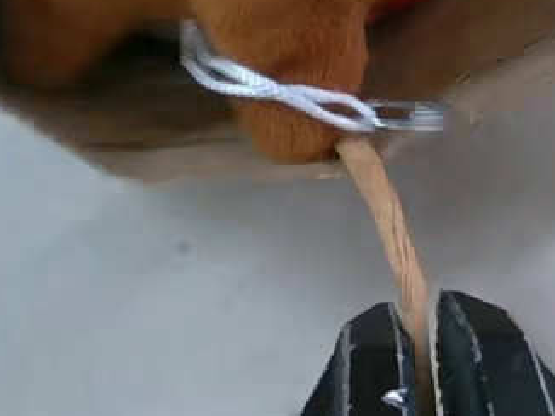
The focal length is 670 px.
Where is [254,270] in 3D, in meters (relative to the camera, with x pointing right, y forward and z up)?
(-0.004, 0.136, -0.013)

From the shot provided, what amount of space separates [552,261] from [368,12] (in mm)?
55

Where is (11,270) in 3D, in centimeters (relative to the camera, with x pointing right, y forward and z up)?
(-6.1, 16.0, -1.4)

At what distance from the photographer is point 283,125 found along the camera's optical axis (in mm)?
105

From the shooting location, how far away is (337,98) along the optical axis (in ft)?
0.34

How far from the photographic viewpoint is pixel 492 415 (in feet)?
0.21

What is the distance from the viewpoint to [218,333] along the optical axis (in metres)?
0.13

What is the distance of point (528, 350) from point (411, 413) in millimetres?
17

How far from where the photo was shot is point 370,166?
96mm

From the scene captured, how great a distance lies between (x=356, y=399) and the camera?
0.07m

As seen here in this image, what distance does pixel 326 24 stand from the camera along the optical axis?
10.2cm

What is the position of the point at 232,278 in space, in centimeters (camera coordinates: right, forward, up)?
(-0.9, 13.7, -1.4)

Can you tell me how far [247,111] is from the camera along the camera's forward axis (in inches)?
4.23

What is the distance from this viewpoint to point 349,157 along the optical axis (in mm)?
99
